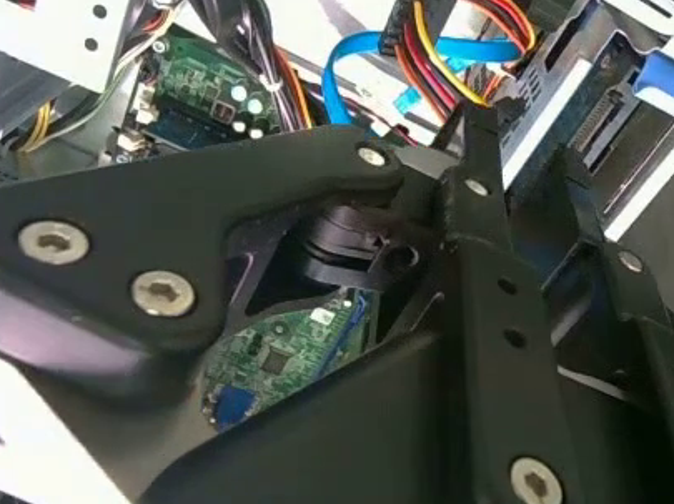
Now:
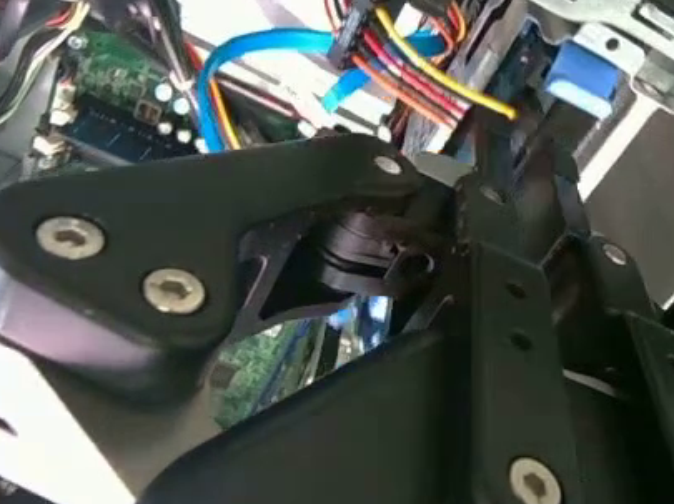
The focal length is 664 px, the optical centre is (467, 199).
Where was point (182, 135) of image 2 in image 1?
[254, 133]
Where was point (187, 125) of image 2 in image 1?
[258, 124]
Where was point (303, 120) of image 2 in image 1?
[378, 121]
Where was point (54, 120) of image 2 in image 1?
[139, 119]
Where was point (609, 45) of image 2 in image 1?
out of view
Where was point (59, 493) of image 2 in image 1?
on the gripper
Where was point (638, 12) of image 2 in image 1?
out of view
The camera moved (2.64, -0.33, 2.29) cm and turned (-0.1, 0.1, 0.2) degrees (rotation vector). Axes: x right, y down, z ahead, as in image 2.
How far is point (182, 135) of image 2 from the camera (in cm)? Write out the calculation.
Same point in image 1: (254, 133)
Lens distortion: small
With the camera's turn undone = (254, 133) rotated by (0.1, -0.1, -0.2) degrees = (252, 133)
Parallax in x = 252 - 182 = 70 px
Pixels from centre = 252 - 467 = -215 px
Depth = (focal length * move right - pixels from centre * move ahead) / parallax = (664 * 2.64 - (-215) * 2.29) / 70 = (1752.96 - (-492.35)) / 70 = 2245.31 / 70 = 32.1 cm
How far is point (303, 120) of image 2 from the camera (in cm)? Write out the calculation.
Same point in image 1: (378, 121)
Lens distortion: small
With the camera's turn undone = (378, 121) rotated by (0.1, -0.1, -0.2) degrees = (377, 120)
Parallax in x = 377 - 303 = 74 px
Pixels from centre = 377 - 467 = -90 px
Depth = (focal length * move right - pixels from centre * move ahead) / parallax = (664 * 2.64 - (-90) * 2.29) / 74 = (1752.96 - (-206.1)) / 74 = 1959.06 / 74 = 26.5 cm
